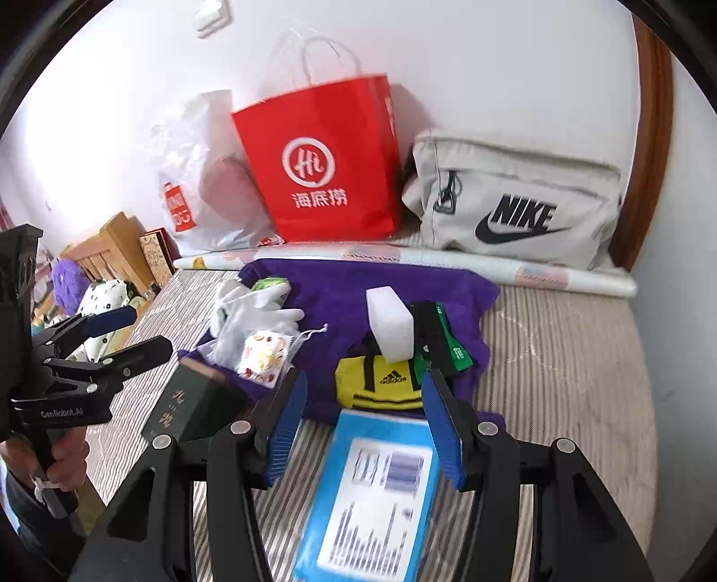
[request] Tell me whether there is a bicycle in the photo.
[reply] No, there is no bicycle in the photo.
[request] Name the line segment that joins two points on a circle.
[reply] A chord
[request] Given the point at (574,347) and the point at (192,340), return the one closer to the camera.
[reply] the point at (574,347)
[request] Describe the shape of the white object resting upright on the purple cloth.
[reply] It is a rectangular block.
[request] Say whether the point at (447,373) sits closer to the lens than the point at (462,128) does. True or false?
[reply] true
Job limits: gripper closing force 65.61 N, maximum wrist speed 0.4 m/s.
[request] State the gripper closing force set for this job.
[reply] The gripper closing force is set to 65.61 N.
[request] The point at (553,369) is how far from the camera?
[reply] roughly 26.1 cm
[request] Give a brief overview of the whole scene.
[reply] A striped surface against a pale wall holds a purple cloth with gloves and other small items on it, along with a few boxes. Several bags stand behind a long roll at the back. Black gripper parts with blue pads reach in from the front, and a hand holds a similar device on the left.
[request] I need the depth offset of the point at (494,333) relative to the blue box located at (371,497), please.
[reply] roughly 14.6 cm
